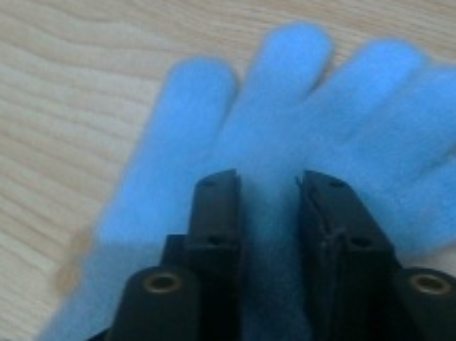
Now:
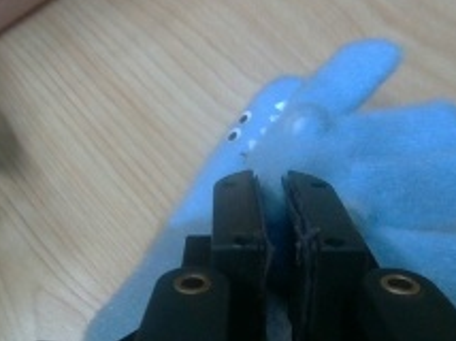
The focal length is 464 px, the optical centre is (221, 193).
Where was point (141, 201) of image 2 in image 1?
out of view
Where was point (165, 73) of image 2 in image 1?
out of view
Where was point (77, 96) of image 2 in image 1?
out of view
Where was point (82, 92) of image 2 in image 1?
out of view
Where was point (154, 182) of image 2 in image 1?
out of view
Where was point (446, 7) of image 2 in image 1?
out of view
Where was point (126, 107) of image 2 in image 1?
out of view
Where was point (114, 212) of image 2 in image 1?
out of view
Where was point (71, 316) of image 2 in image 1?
out of view
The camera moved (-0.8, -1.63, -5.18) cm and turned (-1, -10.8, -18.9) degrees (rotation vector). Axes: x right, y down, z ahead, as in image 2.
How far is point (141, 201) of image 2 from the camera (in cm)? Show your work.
Match in image 1: out of view, so can't triangulate
Estimated depth ~ 19.2 cm
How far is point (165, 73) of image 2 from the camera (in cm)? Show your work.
Match in image 1: out of view, so can't triangulate
Estimated depth ~ 22.1 cm
